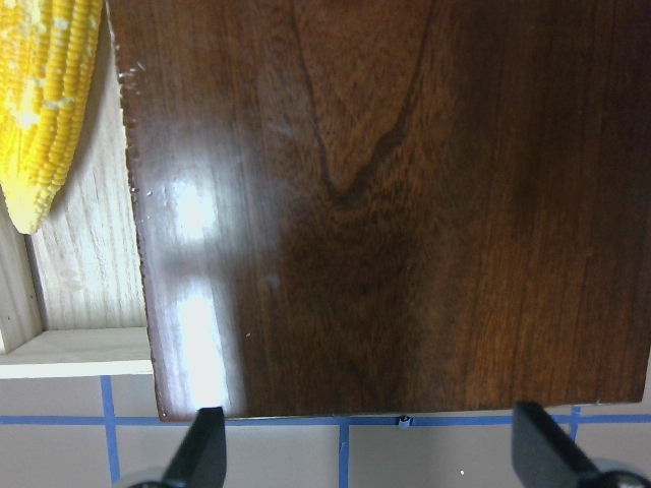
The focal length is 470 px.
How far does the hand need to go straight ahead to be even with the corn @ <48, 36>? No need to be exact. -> Approx. 10 cm
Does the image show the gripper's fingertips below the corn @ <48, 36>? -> Yes
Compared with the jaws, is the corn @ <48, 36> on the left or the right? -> Left
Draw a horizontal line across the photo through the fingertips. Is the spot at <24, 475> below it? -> Yes
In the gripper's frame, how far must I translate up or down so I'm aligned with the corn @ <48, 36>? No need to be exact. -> Up by 16 cm
